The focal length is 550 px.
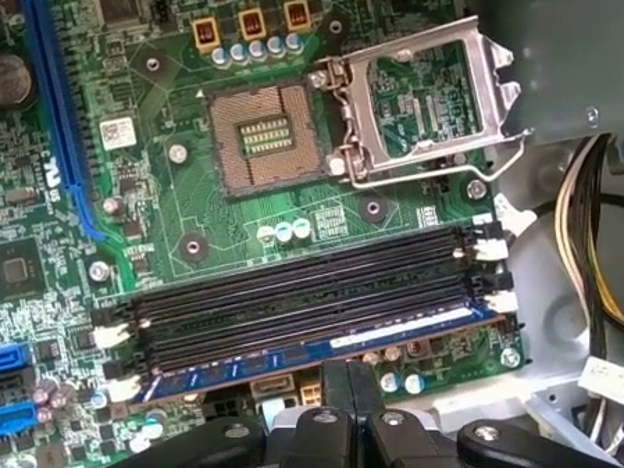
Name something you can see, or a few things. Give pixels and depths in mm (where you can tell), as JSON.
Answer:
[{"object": "open silver processor socket", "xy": [419, 99], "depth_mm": 223}, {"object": "thin dark blue-green ram stick", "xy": [314, 350]}, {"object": "green motherboard", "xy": [142, 167], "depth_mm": 220}]

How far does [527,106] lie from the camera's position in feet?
0.643

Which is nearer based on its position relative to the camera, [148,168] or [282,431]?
[282,431]

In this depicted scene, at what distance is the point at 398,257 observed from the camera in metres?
0.222

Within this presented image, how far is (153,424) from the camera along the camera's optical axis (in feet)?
0.723

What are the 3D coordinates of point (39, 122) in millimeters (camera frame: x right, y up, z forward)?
(-109, 44, 216)

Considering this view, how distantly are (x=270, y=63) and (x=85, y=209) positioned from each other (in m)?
0.092

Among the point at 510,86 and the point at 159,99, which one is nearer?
the point at 510,86

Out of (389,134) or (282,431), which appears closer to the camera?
(282,431)

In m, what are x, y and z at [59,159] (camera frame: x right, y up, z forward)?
(-0.097, 0.029, 0.208)

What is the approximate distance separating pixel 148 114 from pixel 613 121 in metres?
0.165

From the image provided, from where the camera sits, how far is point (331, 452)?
98mm

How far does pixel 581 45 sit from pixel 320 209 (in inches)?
4.35

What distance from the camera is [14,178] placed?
21.6 cm

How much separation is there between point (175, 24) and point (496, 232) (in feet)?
0.494

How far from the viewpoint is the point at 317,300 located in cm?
22.5

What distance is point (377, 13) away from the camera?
0.219 meters

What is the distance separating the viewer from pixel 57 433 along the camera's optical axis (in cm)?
22.6
